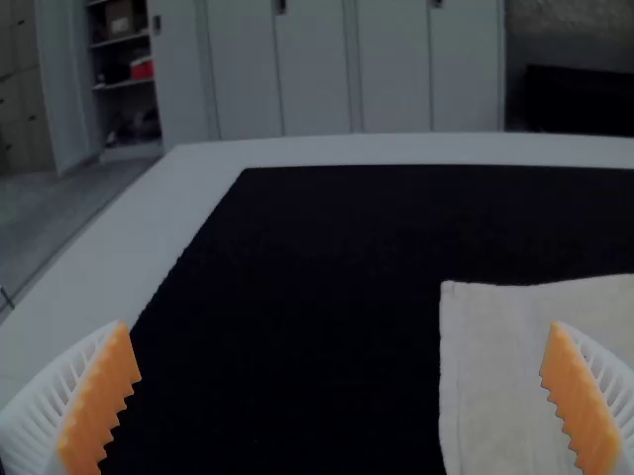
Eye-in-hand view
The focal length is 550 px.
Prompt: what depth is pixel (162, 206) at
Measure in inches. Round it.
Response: 32

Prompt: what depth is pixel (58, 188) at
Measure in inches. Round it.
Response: 136

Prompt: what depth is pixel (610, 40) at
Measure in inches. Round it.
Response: 137

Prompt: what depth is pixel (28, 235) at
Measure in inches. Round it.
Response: 108

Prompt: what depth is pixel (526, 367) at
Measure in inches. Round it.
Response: 16

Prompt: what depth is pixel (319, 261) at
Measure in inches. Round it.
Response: 23

